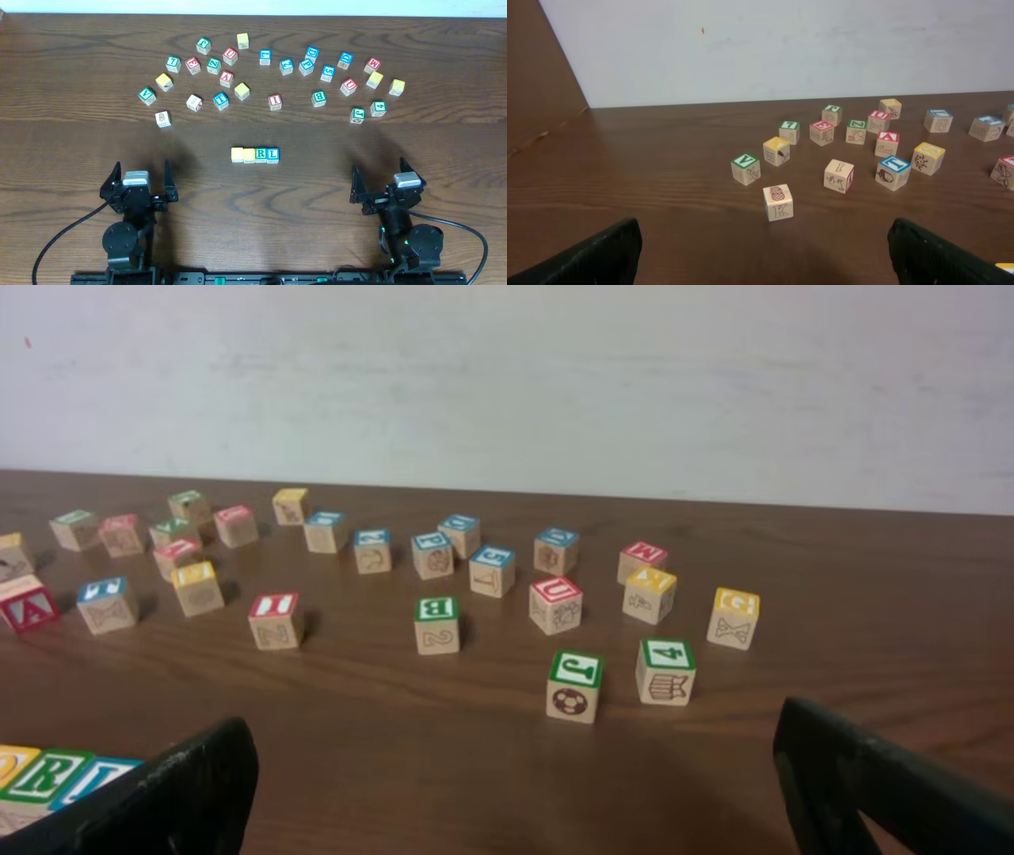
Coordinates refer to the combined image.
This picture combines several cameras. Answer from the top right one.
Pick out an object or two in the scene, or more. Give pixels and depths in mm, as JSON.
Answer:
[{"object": "white wall", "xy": [783, 47], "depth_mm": 559}]

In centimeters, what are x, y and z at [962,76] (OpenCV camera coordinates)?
(43.7, -14.5, 55.5)

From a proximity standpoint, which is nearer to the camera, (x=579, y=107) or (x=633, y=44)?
(x=633, y=44)

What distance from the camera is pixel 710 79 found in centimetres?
61.0

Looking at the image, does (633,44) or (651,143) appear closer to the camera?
(651,143)

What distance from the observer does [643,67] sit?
60.8 cm

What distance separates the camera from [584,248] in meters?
0.070

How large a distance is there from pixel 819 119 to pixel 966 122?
10.32 inches

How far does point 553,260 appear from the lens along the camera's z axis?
64mm

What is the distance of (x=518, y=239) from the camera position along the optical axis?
0.317 m

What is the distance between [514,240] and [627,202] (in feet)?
0.430

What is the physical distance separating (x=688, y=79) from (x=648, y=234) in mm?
405

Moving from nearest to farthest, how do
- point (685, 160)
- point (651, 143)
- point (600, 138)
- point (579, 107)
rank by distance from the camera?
point (685, 160) < point (651, 143) < point (600, 138) < point (579, 107)

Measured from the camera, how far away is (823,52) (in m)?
0.556

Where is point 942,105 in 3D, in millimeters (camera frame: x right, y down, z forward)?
(370, -76, 523)

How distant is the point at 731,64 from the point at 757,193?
0.348 m

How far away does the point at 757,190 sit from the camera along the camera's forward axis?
35.7 cm

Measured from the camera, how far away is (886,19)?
1.683 feet
